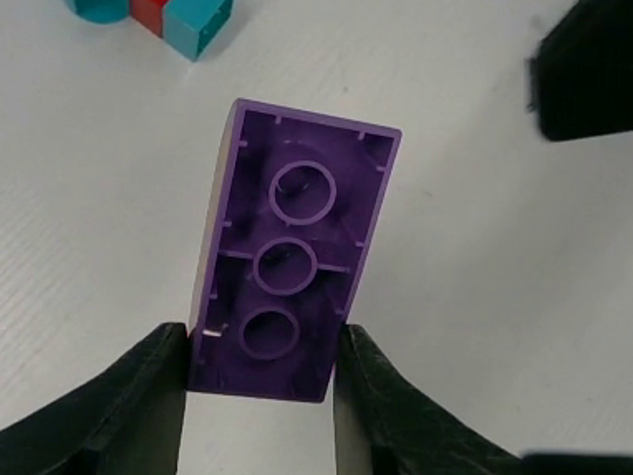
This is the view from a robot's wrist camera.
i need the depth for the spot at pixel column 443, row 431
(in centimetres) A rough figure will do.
roughly 9 cm

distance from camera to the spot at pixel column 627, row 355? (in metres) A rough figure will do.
roughly 0.35 m

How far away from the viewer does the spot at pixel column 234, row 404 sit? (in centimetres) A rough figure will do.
roughly 29 cm

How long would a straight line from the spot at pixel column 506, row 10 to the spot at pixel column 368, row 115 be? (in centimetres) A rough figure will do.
roughly 10 cm

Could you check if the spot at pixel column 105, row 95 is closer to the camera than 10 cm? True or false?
false

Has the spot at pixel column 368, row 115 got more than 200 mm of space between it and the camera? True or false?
true

